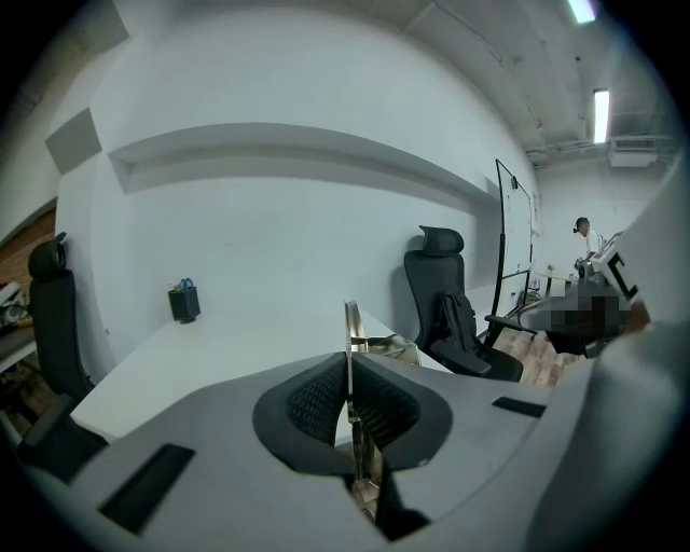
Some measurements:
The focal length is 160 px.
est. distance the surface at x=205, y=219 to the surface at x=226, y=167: 10 inches.
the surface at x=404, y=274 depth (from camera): 40 inches.
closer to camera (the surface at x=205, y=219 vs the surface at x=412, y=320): The surface at x=205, y=219.
